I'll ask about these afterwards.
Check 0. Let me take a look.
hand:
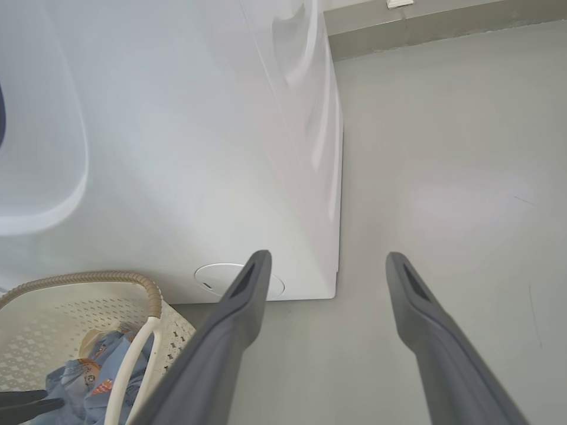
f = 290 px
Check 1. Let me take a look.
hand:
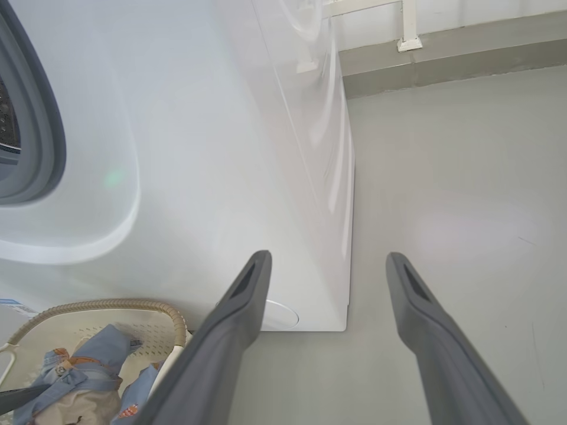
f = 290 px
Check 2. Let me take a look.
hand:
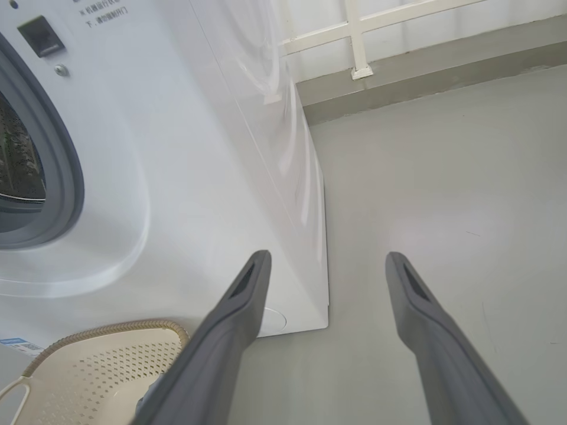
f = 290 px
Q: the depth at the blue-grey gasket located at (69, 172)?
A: The depth is 28.7 cm.
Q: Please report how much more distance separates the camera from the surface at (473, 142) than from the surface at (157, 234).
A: Just about 34.3 cm.
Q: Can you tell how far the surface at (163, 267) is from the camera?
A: About 35.4 cm from the camera.
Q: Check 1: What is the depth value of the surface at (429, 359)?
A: It's about 6.6 cm away.
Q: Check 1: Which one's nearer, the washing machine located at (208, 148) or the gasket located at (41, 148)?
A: The closer one is the washing machine.
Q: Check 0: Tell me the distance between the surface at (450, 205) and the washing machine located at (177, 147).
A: They're about 39.0 cm apart.
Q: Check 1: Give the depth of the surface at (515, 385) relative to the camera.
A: The depth is 29.2 cm.
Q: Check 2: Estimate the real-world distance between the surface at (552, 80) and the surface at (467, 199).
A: Best guess: 56.3 cm.
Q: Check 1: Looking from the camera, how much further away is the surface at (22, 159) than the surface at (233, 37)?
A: The surface at (22, 159) sits 10.9 cm further back.
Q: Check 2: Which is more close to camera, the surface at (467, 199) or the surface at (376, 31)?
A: The surface at (467, 199) is in front.
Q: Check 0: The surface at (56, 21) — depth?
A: About 14.6 cm.
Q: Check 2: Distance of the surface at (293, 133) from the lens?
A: The depth is 47.0 cm.
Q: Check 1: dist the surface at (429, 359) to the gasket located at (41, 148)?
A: Straight line: 29.8 cm.
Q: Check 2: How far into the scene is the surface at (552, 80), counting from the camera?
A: 72.8 cm or so.
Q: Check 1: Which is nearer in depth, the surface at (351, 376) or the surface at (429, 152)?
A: The surface at (351, 376) is closest.
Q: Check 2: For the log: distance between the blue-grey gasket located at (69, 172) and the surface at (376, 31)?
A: Somewhere around 107.4 cm.
